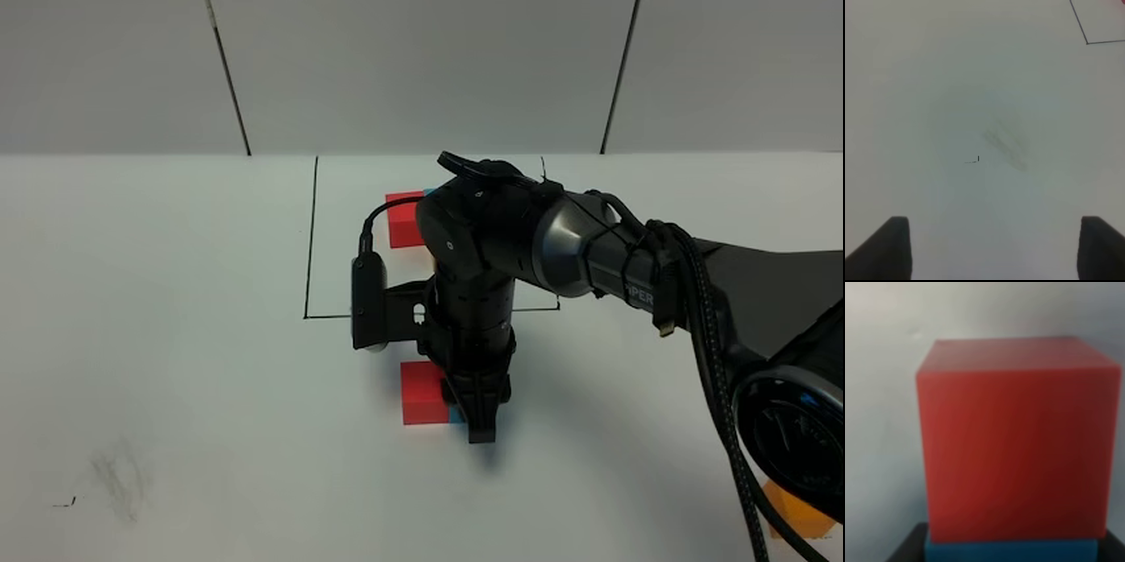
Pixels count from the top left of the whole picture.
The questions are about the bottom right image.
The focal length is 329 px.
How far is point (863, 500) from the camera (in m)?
0.12
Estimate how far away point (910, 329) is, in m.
0.10
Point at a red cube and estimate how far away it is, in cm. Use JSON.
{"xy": [1015, 438], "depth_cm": 7.5}
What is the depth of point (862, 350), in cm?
9.9
